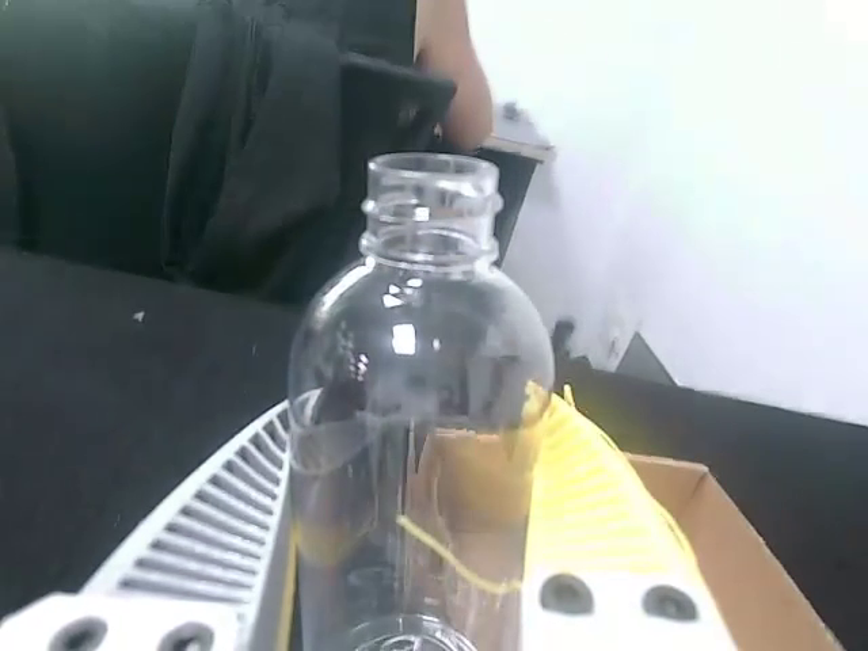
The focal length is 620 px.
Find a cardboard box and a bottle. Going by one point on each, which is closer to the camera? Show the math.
Cardboard box: at (769, 616), depth ≈ 27.3 cm
Bottle: at (423, 366), depth ≈ 9.0 cm
Compare the depths: 9.0 < 27.3
Closer to the camera: bottle
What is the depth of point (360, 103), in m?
0.616
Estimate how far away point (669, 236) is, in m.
1.400
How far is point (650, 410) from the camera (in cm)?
50.8
